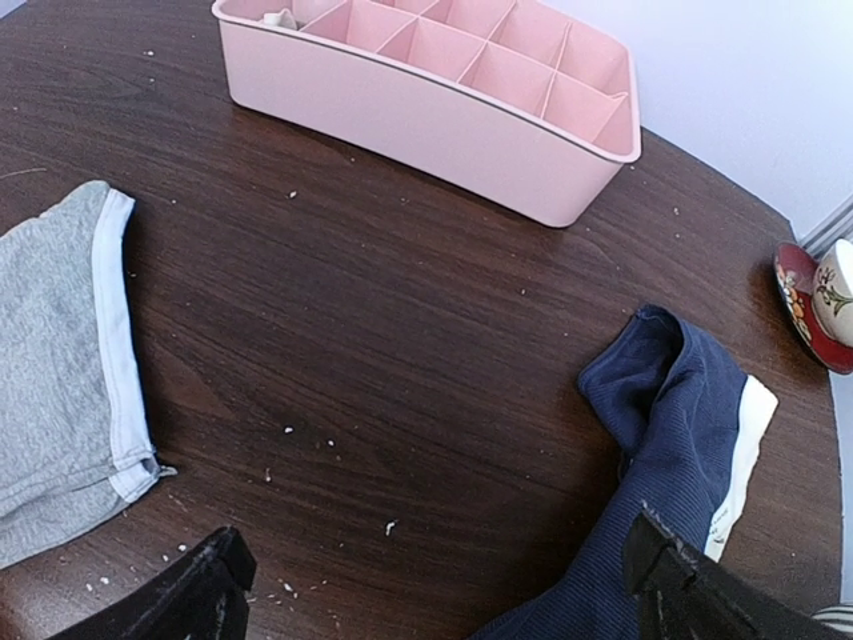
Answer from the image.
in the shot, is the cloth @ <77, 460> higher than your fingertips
Yes.
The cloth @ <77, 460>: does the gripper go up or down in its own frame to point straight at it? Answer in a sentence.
In the gripper's frame, the vertical direction toward the cloth @ <77, 460> is down.
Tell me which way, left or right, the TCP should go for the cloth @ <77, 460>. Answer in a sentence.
Aligning the TCP with the cloth @ <77, 460> requires a shift to the left.
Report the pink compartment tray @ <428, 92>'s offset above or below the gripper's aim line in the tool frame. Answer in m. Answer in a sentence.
The up/down offset of the pink compartment tray @ <428, 92> from the tool axis, in the gripper's own frame, is 0.110 m up.
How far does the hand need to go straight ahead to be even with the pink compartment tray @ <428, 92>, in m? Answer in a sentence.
Along the gripper's pointing direction, the pink compartment tray @ <428, 92> lies ahead of the fingertips by 0.215 m.
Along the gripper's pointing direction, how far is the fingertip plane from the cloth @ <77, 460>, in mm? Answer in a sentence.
Projected onto the approach axis, the distance from the fingertips to the cloth @ <77, 460> comes to 52 mm.
